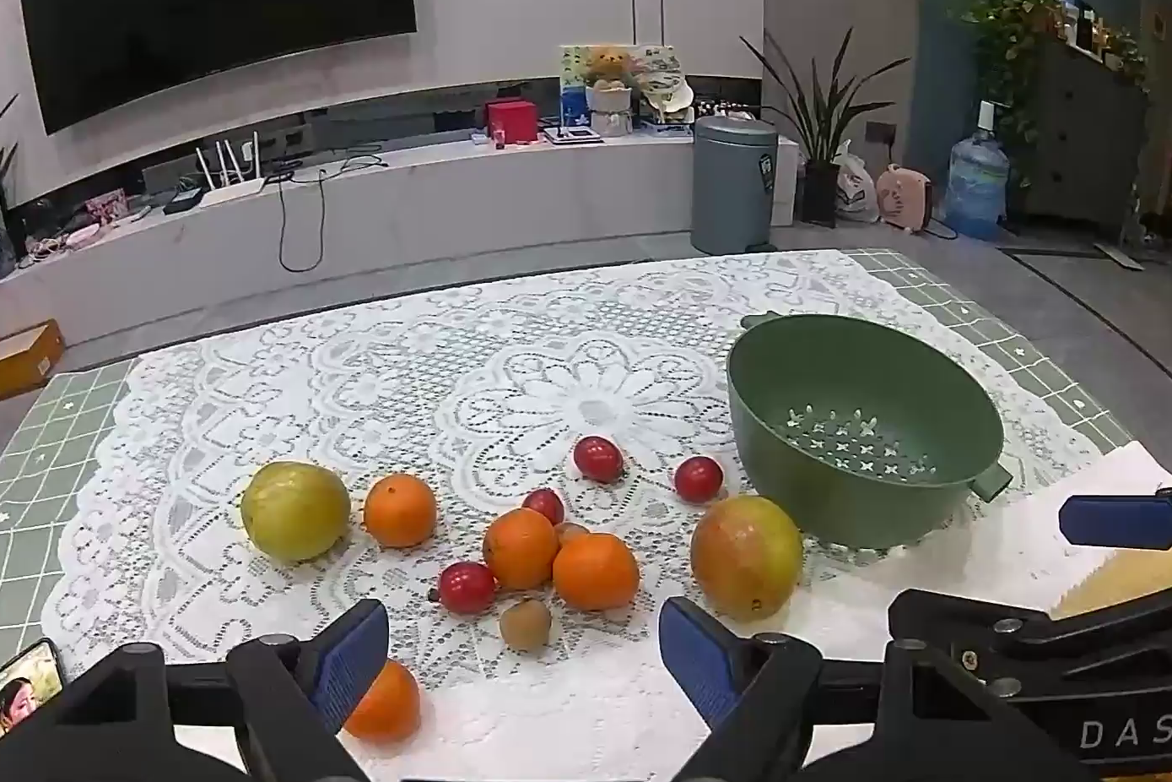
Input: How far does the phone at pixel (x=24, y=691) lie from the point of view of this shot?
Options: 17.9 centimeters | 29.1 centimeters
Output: 29.1 centimeters
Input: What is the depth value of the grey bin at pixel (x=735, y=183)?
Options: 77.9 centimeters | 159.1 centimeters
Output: 159.1 centimeters
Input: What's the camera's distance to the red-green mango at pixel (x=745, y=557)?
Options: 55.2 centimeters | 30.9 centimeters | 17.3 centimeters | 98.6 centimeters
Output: 30.9 centimeters
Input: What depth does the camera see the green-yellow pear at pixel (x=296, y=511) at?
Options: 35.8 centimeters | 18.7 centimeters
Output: 35.8 centimeters
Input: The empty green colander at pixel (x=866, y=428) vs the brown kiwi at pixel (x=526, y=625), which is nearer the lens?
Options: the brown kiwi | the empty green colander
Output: the brown kiwi
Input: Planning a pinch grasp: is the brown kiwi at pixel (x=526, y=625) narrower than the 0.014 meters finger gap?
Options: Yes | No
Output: No
